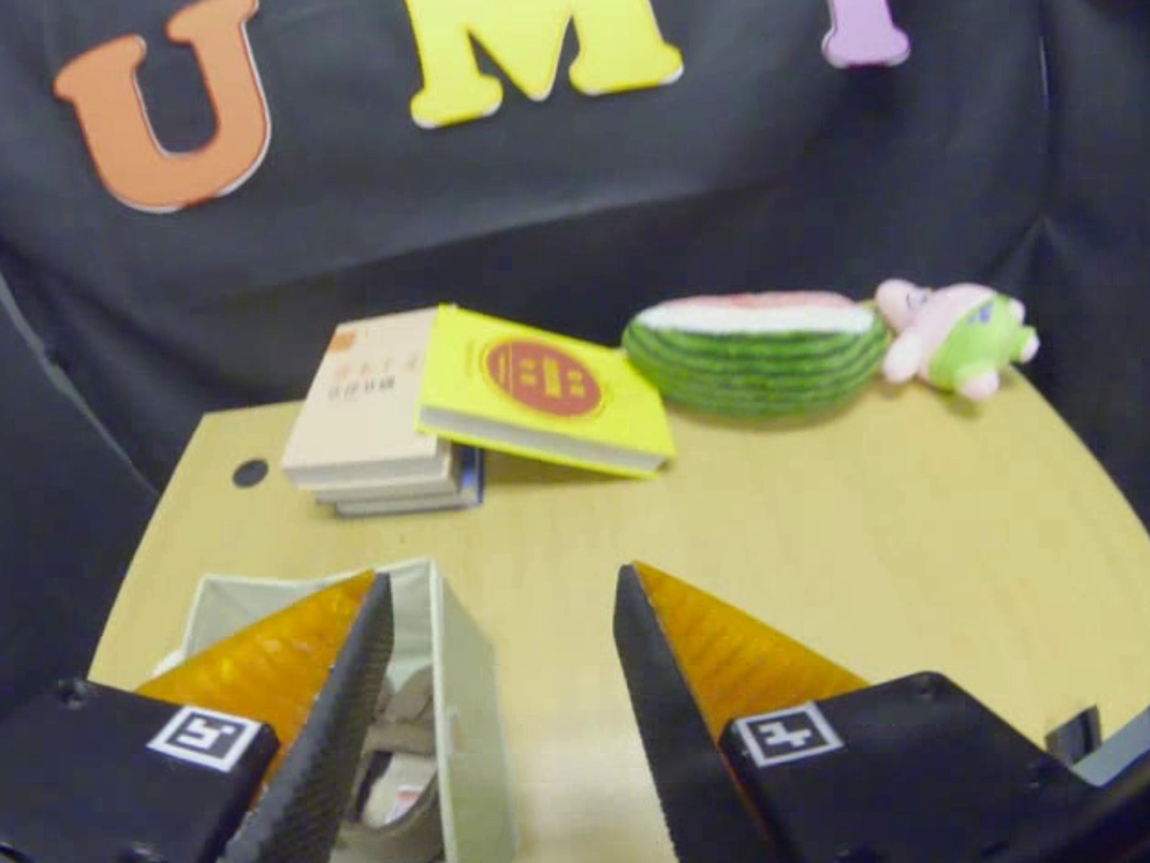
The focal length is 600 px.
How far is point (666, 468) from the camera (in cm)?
59.1
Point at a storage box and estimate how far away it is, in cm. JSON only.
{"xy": [227, 600], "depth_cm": 38.2}
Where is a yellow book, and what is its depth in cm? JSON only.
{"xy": [527, 390], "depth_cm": 56.5}
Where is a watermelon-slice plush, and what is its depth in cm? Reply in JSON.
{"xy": [754, 353], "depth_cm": 54.1}
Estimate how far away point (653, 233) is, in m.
0.743
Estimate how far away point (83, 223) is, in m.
0.684
